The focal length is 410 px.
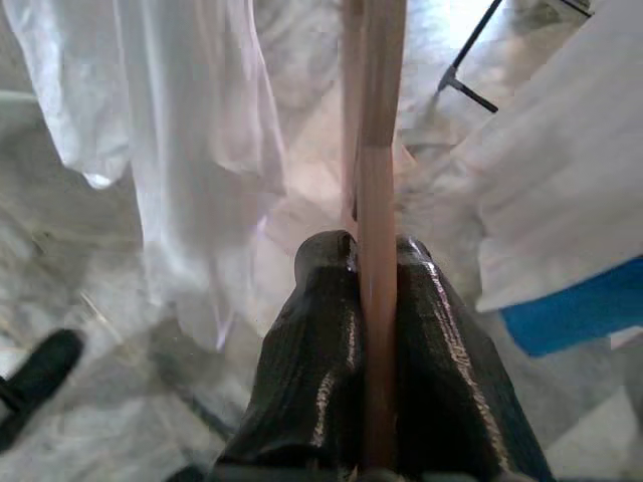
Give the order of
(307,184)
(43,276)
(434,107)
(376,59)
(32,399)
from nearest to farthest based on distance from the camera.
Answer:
1. (376,59)
2. (32,399)
3. (43,276)
4. (307,184)
5. (434,107)

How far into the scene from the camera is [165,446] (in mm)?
617

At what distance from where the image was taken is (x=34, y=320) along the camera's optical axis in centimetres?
66.4

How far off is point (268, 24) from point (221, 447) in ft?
3.24

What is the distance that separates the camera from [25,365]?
1.991 feet

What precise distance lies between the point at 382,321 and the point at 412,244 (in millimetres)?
20

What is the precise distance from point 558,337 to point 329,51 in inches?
33.45

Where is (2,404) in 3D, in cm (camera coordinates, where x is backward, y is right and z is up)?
(-53.9, -42.5, -21.9)

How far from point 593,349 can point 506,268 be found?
1.105ft

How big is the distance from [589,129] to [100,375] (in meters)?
0.82

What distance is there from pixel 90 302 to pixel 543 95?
2.671ft

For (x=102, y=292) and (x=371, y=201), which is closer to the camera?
(x=371, y=201)

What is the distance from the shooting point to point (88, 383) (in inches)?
25.07

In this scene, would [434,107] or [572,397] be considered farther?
[434,107]

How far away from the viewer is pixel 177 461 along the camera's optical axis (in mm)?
611

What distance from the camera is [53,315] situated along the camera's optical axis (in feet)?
2.21

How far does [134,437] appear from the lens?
2.018ft

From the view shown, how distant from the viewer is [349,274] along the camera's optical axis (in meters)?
0.07

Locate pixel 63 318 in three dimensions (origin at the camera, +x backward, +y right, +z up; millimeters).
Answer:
(-673, -431, -133)

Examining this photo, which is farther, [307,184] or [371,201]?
[307,184]

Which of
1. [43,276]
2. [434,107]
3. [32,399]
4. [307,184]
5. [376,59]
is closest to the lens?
[376,59]

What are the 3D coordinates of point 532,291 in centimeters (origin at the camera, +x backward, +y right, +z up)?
(-68.6, 35.6, -8.9)

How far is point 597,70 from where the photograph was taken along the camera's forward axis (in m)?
0.56
